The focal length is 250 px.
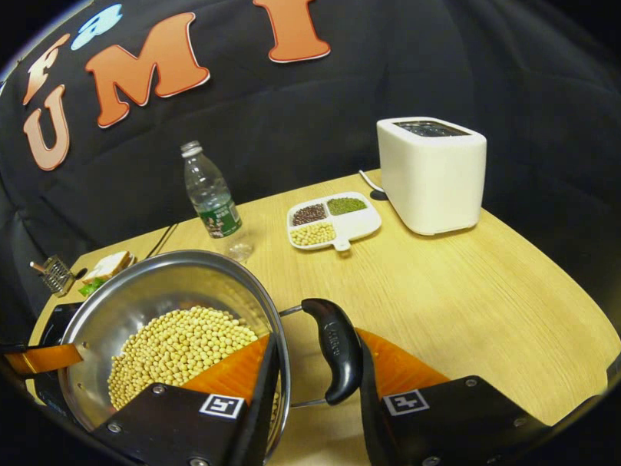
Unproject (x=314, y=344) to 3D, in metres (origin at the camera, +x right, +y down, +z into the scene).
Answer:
(0.004, 0.130, 0.230)

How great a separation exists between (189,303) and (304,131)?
531mm

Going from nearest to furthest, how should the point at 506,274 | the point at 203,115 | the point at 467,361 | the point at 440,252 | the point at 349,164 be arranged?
the point at 467,361 → the point at 506,274 → the point at 440,252 → the point at 203,115 → the point at 349,164

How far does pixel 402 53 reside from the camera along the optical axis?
466mm

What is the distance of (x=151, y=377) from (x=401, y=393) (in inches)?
8.08

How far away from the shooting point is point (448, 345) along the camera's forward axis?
0.190 metres

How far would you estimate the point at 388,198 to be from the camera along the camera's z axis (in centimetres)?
44.1

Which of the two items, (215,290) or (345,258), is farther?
(345,258)

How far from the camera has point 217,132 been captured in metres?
0.543

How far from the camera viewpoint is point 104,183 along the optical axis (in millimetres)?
526

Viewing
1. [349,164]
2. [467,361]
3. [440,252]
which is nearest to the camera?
[467,361]

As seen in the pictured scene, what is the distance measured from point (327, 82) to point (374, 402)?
2.187ft

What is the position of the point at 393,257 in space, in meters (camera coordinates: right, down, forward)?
(0.112, 0.038, 0.318)

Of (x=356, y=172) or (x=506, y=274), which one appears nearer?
(x=506, y=274)

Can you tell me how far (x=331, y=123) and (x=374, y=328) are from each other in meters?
0.555

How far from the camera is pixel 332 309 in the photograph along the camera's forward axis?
5.16 inches

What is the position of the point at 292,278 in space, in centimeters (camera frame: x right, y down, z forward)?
(-2.4, 7.1, 33.2)

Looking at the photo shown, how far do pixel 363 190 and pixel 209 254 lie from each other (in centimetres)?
38.2

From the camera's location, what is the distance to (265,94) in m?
0.508

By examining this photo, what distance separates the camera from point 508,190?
637 millimetres

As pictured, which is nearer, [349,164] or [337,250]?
[337,250]

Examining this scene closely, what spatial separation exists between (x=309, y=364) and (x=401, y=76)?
73.9 centimetres

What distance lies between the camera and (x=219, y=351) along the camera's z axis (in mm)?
175
